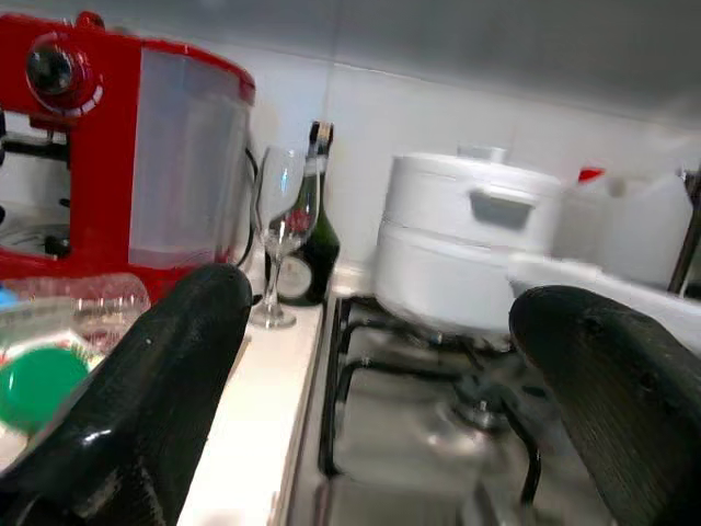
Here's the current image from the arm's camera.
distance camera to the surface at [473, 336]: 447 millimeters
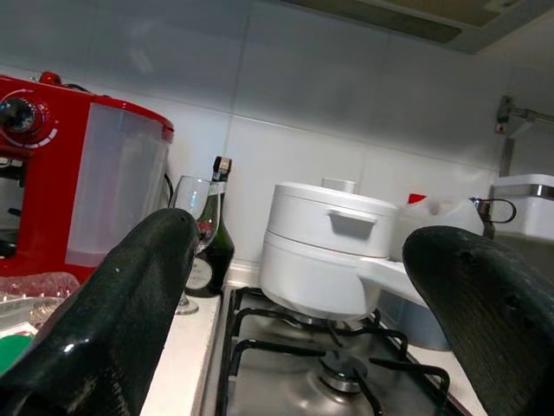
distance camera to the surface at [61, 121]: 446 millimeters
